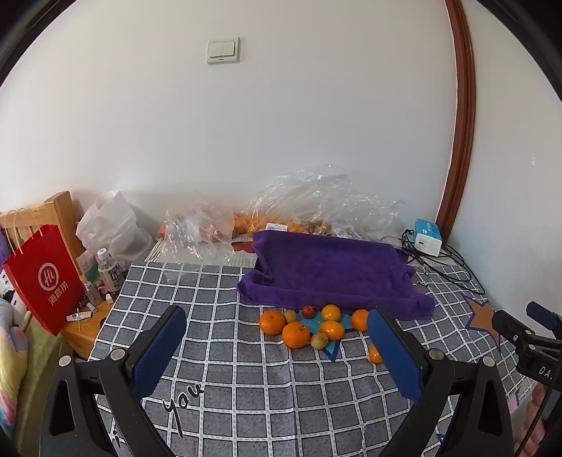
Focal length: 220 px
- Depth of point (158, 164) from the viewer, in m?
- approx. 0.575 m
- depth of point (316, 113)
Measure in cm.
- approx. 54.2 cm
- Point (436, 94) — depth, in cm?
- approx. 49.4 cm
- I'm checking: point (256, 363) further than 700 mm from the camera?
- no
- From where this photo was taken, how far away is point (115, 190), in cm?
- approx. 59.2 cm
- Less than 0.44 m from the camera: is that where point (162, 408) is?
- yes
